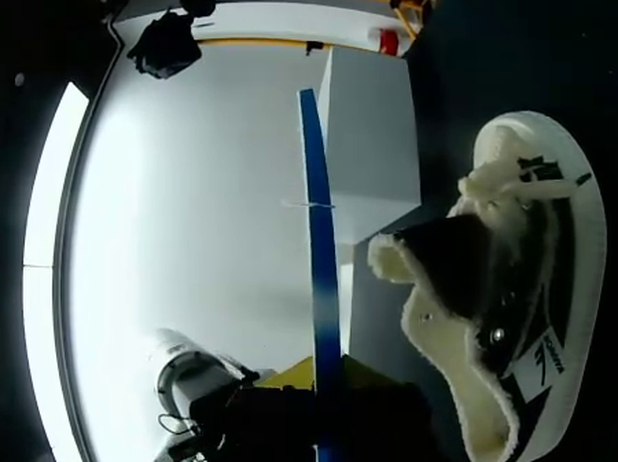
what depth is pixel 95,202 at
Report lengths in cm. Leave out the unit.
161.2
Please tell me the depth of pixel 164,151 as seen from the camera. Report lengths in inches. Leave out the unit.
66.3
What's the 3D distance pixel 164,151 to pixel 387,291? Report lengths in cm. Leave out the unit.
173.2
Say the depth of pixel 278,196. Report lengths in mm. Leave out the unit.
1697
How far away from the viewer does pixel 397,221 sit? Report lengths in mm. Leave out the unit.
479
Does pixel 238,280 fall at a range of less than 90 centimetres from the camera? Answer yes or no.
no
